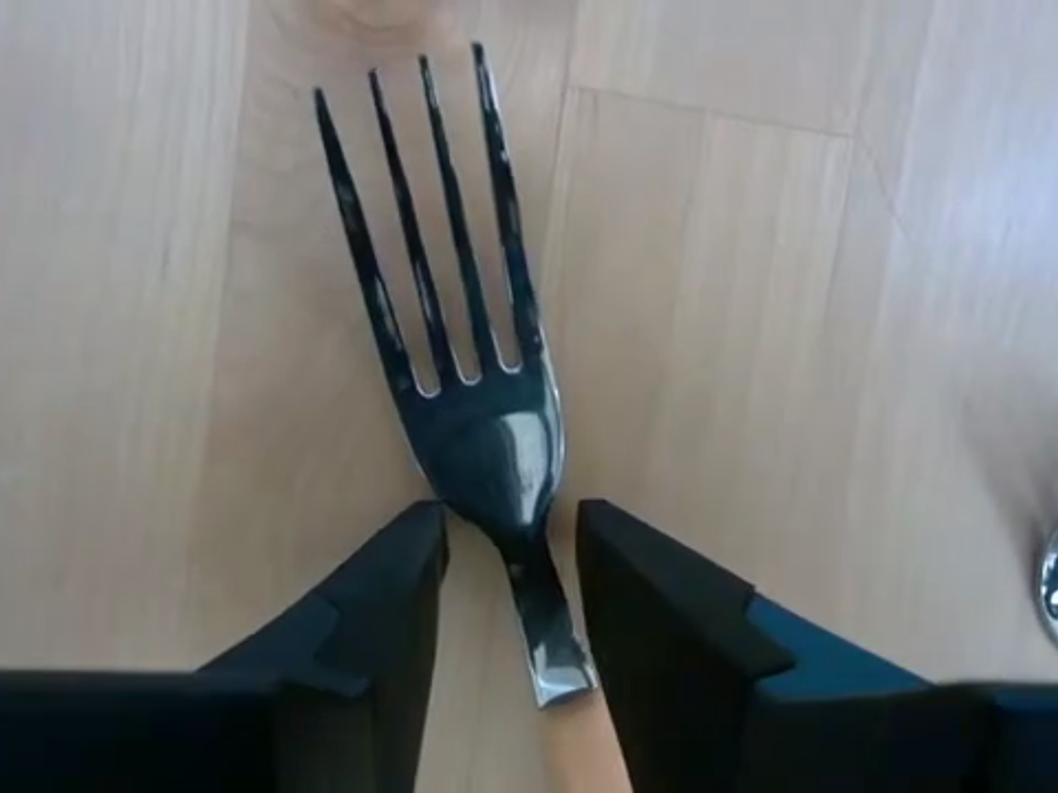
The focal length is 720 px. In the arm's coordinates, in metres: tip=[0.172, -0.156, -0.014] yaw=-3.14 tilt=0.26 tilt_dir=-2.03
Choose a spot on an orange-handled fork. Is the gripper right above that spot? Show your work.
Orange-handled fork: at (499, 450)
Going straight down, the gripper lands at: (504, 528)
Gap right in the image ≈ -0.003 m
Gap up in the image ≈ 0.013 m
Image right, in the arm's axes = (cos(yaw), sin(yaw)) = (cos(-3.14), sin(-3.14)) = (-1.000, -0.002)
Image up, in the arm's axes = (-sin(yaw), cos(yaw)) = (0.002, -1.000)
Move = gap right × image right + gap up × image up = -0.003 × (-1.000, -0.002) + 0.013 × (0.002, -1.000) = (0.003, -0.013) m
Target = tip + move = (0.172, -0.156) + (0.003, -0.013) = (0.175, -0.169) m
Length of the move = √(0.003² + (-0.013)²) = 0.013 m
Lined up (within 0.02 m)? 0.013 < 0.02, so yes
